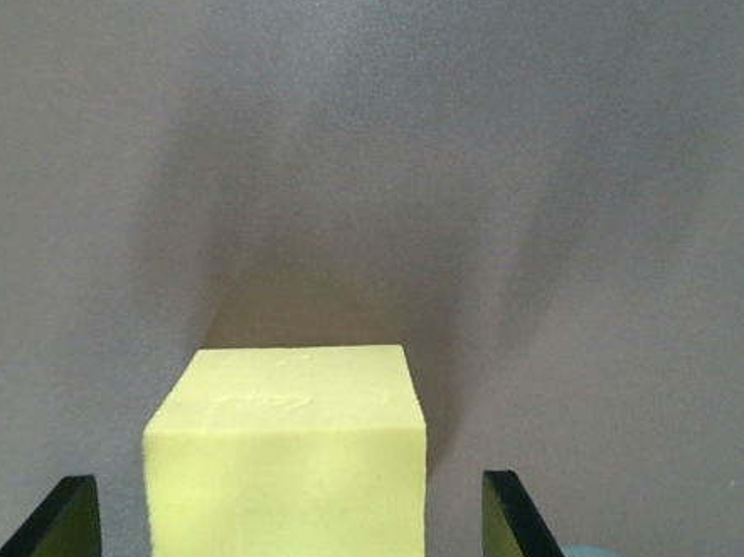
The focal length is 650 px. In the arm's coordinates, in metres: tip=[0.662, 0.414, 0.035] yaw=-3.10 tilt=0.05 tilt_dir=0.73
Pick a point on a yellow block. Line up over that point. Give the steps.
Yellow block: pixel (286, 477)
Going straight down, the gripper lands at: (291, 485)
Gap right in the image ≈ 0.000 m
Gap up in the image ≈ 0.012 m
Image right, in the arm's axes = (cos(yaw), sin(yaw)) = (cos(-3.10), sin(-3.10)) = (-0.999, -0.042)
Image up, in the arm's axes = (-sin(yaw), cos(yaw)) = (0.042, -0.999)
Move = gap right × image right + gap up × image up = 0.000 × (-0.999, -0.042) + 0.012 × (0.042, -0.999) = (0.001, -0.012) m
Target = tip + move = (0.662, 0.414) + (0.001, -0.012) = (0.663, 0.402) m
Distance to move = √(0.001² + (-0.012)²) = 0.012 m
Lined up to begin with (within 0.02 m)? 0.012 < 0.02, so yes
